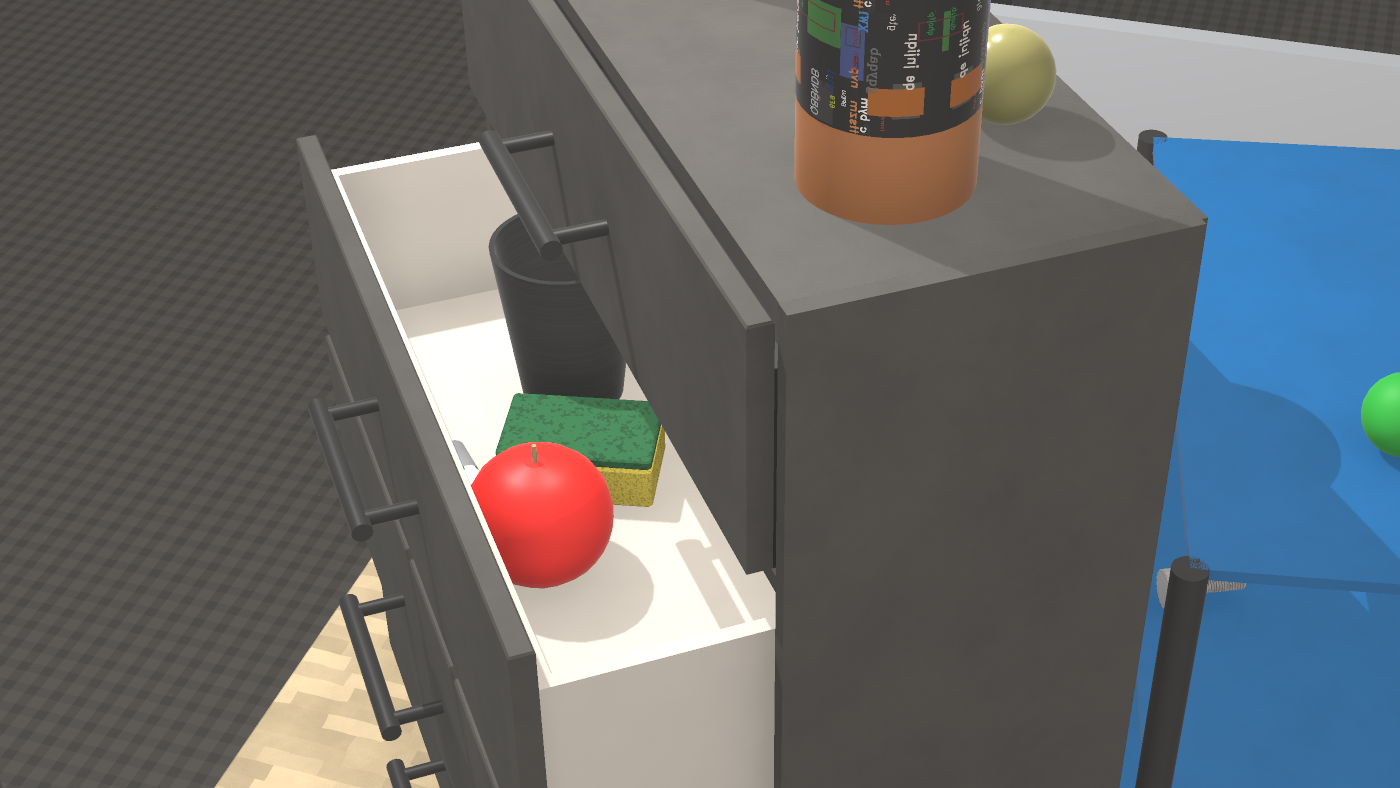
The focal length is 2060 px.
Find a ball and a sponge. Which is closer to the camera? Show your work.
Ball: at (1016, 74), depth ≈ 86.3 cm
Sponge: at (597, 436), depth ≈ 111.9 cm
Comparison: 86.3 < 111.9
Closer to the camera: ball
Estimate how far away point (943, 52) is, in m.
0.787
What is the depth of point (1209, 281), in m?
1.161
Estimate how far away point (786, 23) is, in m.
0.973
